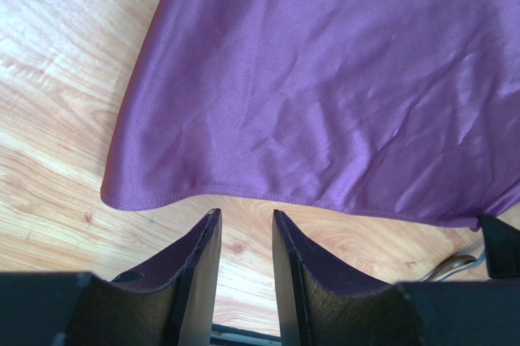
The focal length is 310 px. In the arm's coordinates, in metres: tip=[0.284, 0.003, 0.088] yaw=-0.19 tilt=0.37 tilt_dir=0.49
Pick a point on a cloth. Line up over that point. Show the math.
Cloth: at (357, 107)
Going straight down, the gripper lands at: (212, 134)
Gap right in the picture ≈ 0.110 m
Gap up in the picture ≈ 0.007 m
Picture right, in the arm's axes = (cos(yaw), sin(yaw)) = (cos(-0.19), sin(-0.19)) = (0.982, -0.189)
Picture up, in the arm's axes = (-sin(yaw), cos(yaw)) = (0.189, 0.982)
Move = gap right × picture right + gap up × picture up = 0.110 × (0.982, -0.189) + 0.007 × (0.189, 0.982) = (0.109, -0.014) m
Goal = tip + move = (0.284, 0.003) + (0.109, -0.014) = (0.393, -0.011) m
Distance to move = √(0.109² + (-0.014)²) = 0.110 m
Lined up to begin with (within 0.02 m)? 0.110 ≥ 0.02, so no
